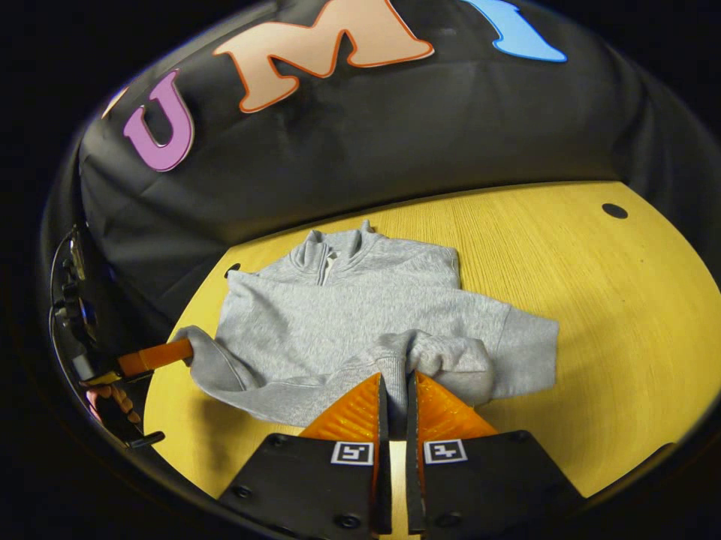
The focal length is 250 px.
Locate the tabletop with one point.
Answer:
(628,322)

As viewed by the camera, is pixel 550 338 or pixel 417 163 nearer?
pixel 550 338

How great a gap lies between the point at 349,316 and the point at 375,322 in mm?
36

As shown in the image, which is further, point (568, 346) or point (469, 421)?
point (568, 346)

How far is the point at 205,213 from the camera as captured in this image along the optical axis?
1.702ft

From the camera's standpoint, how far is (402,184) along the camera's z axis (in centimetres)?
43.8

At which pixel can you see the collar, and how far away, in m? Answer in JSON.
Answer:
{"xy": [329, 245], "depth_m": 0.451}

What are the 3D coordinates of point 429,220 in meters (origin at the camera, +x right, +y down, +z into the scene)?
(0.117, -0.098, 0.397)

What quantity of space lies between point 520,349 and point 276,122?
0.548 metres

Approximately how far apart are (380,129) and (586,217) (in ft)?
1.323

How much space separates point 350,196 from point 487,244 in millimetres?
292

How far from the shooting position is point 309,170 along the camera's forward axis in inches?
17.25

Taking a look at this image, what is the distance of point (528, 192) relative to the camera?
364 millimetres

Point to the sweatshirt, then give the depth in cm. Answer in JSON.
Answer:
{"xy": [336, 322], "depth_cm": 28.0}

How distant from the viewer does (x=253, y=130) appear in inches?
14.57

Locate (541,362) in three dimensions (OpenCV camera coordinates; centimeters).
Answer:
(16.1, 9.6, 15.6)

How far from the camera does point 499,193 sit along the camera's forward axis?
1.285 ft

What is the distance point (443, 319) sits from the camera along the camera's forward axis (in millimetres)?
228

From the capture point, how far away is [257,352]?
10.53 inches

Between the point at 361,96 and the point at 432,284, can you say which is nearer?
the point at 432,284
